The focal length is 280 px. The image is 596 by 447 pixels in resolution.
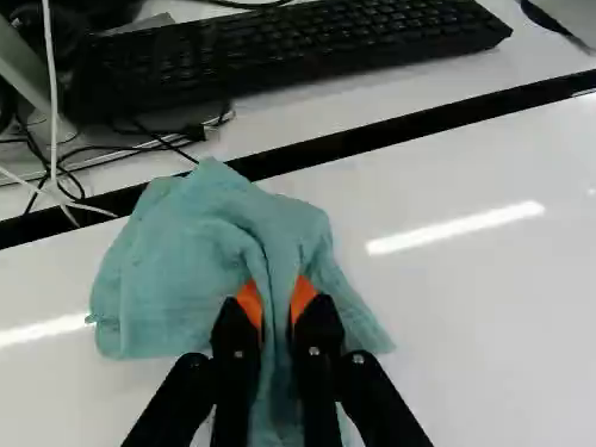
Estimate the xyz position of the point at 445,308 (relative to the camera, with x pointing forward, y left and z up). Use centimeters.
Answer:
(20.6, -10.4, -6.0)

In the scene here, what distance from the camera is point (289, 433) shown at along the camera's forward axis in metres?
0.138

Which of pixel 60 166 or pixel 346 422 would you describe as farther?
pixel 60 166

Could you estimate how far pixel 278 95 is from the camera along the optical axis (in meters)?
0.301

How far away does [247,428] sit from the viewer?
9.3cm

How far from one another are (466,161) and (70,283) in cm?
35.1

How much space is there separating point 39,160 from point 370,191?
309mm

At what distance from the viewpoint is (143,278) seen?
17.6 centimetres

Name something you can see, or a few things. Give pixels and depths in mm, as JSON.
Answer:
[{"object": "keyboard", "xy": [290, 43], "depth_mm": 288}]

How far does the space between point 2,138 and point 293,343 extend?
351 millimetres

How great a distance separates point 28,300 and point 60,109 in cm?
17.1

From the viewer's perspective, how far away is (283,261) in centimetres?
15.8

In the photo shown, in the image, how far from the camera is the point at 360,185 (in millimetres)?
255

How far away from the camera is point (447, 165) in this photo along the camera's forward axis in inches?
10.40

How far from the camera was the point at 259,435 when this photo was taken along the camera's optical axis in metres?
0.138

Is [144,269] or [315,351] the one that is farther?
[144,269]

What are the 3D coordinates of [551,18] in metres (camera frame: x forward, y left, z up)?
(0.347, -0.289, 0.234)

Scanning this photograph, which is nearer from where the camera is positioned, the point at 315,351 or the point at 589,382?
the point at 315,351
